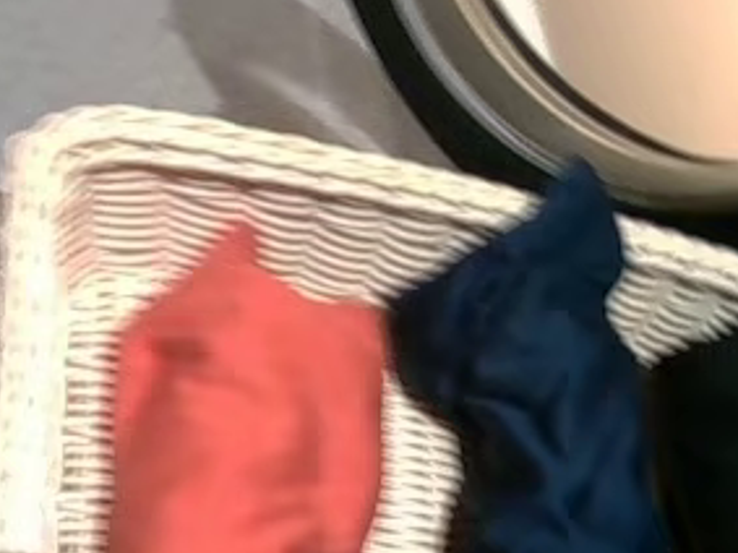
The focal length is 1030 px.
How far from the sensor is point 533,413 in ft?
1.103

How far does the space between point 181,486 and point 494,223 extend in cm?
13.2

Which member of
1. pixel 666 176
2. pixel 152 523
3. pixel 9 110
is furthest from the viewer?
pixel 9 110

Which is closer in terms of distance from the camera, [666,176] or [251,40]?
[666,176]

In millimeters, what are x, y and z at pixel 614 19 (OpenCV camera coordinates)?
(96, -101, 440)

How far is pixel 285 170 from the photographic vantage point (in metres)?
0.304

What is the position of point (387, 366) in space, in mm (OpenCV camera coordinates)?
(6, 30, 342)

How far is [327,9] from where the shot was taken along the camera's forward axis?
2.935ft

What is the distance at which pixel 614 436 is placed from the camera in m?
0.341

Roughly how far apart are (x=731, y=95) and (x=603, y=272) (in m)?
0.115

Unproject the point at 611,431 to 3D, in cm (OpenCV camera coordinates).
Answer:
(7.8, 5.1, 34.1)

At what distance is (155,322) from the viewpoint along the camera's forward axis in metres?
0.309

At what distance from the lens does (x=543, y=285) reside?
0.343 m

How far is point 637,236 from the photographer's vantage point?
36.5cm

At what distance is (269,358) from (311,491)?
4.1 centimetres

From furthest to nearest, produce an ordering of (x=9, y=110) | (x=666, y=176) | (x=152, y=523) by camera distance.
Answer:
(x=9, y=110) → (x=666, y=176) → (x=152, y=523)

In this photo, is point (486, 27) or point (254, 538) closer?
point (254, 538)

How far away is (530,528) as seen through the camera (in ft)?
1.074

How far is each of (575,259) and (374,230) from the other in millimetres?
69

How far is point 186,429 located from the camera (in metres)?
0.285

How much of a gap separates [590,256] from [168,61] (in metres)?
0.542

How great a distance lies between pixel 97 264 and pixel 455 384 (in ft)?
0.406

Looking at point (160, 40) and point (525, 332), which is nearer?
point (525, 332)
